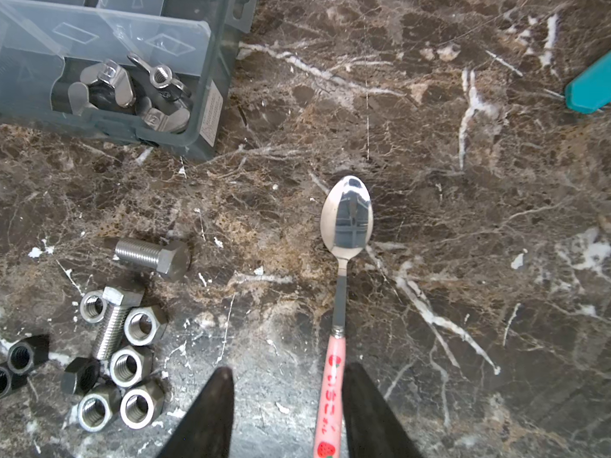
dist the point at (227, 109) to the point at (414, 281) (inches): 7
depth to the point at (471, 119) (inches): 8
the point at (414, 281) camera range (inches): 8
